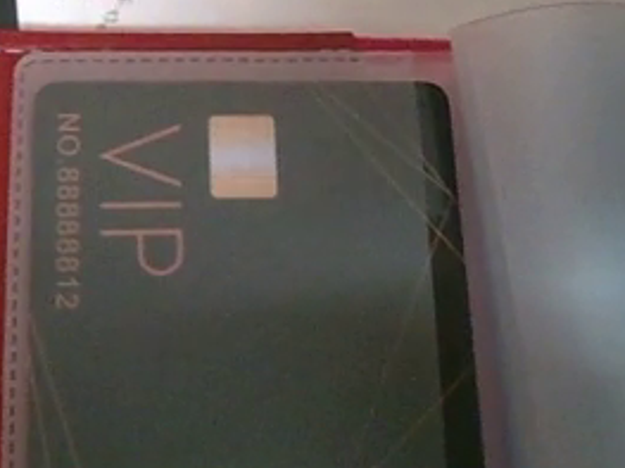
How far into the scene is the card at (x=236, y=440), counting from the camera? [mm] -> 111 mm.
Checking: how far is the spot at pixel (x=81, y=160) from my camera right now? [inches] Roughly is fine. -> Depth: 5 in.
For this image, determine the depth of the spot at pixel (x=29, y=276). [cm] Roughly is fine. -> 11 cm or so.
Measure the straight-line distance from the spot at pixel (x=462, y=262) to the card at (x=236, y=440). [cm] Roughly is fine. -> Straight line: 4 cm.
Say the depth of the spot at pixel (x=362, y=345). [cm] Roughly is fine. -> The spot at pixel (x=362, y=345) sits about 12 cm away.
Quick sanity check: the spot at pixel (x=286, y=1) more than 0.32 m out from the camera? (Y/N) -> N
